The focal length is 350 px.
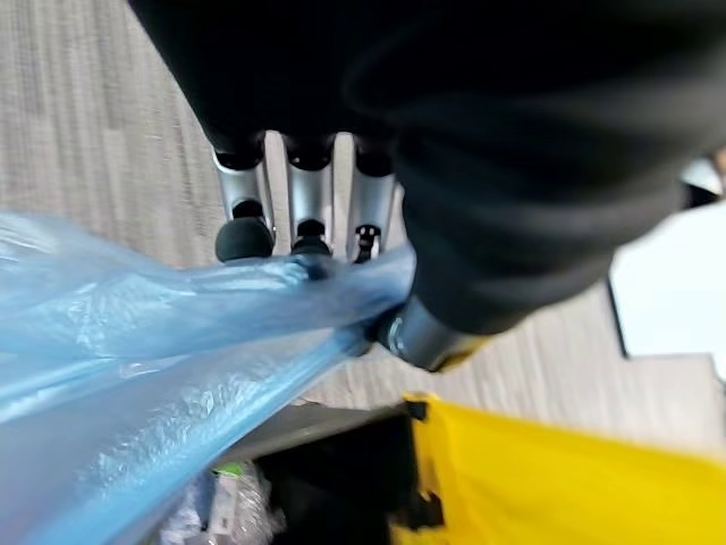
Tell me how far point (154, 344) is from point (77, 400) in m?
0.029

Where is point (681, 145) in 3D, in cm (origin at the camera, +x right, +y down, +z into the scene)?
(3.9, -1.8, 4.4)

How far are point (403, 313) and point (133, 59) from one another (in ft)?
2.689

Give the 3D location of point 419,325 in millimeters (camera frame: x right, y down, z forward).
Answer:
(13, 8, 91)

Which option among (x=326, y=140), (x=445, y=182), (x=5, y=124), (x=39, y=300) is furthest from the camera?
(x=5, y=124)

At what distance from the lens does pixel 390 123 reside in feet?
0.205

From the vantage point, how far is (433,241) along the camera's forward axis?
64 mm

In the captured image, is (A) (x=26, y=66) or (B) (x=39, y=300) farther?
(A) (x=26, y=66)

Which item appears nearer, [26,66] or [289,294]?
[289,294]

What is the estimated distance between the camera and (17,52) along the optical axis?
1.756 ft

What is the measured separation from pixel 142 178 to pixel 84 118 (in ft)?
0.393

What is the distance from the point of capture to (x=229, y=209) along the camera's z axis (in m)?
0.139

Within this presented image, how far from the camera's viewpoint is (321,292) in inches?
4.73

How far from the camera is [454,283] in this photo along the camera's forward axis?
69 mm

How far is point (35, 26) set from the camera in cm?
55.4

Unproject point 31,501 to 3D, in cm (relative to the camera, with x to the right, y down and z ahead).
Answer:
(-10.4, 6.3, 10.7)

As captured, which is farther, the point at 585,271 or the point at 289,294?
the point at 289,294

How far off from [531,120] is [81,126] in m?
0.768

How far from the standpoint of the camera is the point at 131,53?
64.0cm

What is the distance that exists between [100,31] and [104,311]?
0.770 m

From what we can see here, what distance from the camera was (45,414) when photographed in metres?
0.117

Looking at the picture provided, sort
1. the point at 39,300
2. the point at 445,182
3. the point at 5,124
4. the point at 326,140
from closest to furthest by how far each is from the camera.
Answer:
1. the point at 445,182
2. the point at 326,140
3. the point at 39,300
4. the point at 5,124

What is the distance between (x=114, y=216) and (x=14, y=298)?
55.5cm
